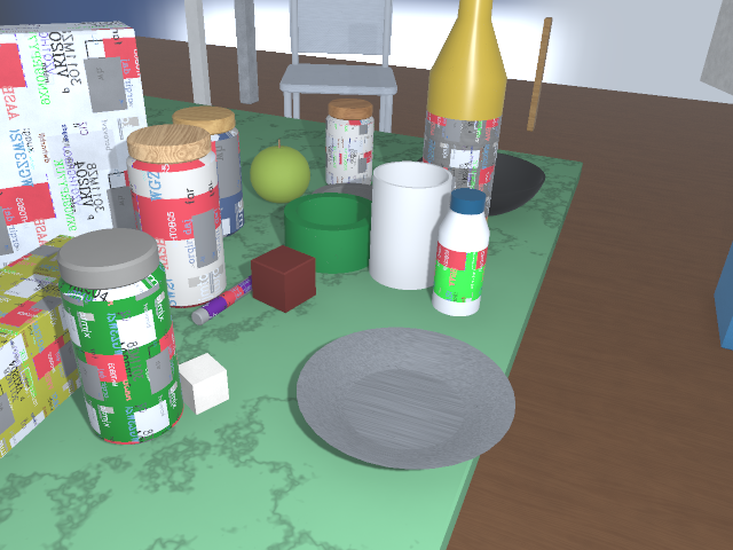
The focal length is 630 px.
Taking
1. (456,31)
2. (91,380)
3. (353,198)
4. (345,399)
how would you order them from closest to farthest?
1. (91,380)
2. (345,399)
3. (456,31)
4. (353,198)

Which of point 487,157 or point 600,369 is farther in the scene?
point 600,369

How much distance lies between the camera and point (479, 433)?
1.385 ft

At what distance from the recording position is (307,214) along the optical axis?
68.8 centimetres

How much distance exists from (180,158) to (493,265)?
13.27 inches

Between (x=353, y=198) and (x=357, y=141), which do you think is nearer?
(x=353, y=198)

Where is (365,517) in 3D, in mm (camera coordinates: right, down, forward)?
(0, 145, 375)

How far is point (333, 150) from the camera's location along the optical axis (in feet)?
2.657

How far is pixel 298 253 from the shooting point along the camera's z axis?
1.909 ft

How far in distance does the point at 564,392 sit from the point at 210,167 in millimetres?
1232

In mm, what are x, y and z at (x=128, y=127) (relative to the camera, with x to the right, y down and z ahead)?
(-238, -148, 629)

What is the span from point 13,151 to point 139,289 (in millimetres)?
314

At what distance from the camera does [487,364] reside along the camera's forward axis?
0.479 meters

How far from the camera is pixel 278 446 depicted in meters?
0.424

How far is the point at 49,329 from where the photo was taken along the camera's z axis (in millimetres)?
428

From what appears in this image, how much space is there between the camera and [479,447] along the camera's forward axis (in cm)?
40.3

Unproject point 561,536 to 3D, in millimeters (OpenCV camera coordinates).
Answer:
(361, 484, 1160)

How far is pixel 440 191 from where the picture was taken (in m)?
0.573

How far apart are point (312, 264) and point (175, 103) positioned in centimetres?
77.7

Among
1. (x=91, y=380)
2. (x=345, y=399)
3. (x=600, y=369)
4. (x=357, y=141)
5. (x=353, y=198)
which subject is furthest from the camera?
(x=600, y=369)

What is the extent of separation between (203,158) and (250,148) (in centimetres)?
47.6

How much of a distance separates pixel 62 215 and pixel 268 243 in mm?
209

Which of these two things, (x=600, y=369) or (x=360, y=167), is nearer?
(x=360, y=167)
